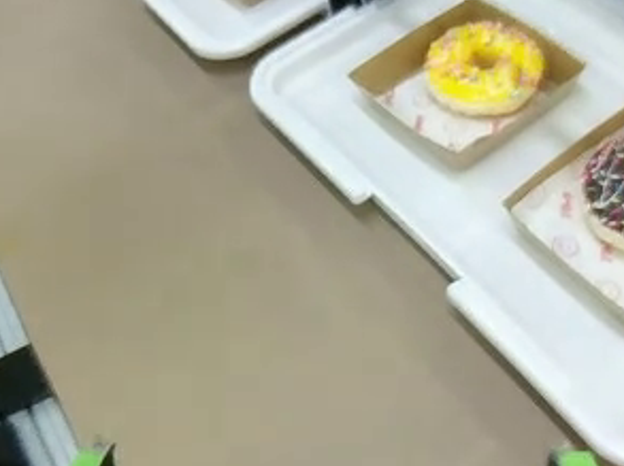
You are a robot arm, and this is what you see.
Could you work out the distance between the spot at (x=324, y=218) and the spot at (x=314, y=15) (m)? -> 0.235 metres.
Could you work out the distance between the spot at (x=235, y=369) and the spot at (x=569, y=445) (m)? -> 0.224 metres.
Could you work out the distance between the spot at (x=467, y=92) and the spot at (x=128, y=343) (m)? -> 0.316 metres.
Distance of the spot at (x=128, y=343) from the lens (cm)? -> 54.2 centimetres.
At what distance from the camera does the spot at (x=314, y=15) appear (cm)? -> 70.8 centimetres.
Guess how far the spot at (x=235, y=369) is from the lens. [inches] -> 20.3 inches.
